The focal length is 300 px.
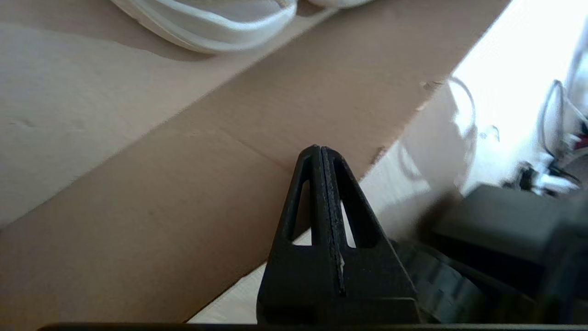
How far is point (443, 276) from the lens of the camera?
0.258 meters

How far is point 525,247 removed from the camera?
260 mm

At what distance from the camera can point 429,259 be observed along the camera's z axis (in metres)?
0.269

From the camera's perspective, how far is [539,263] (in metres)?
0.244
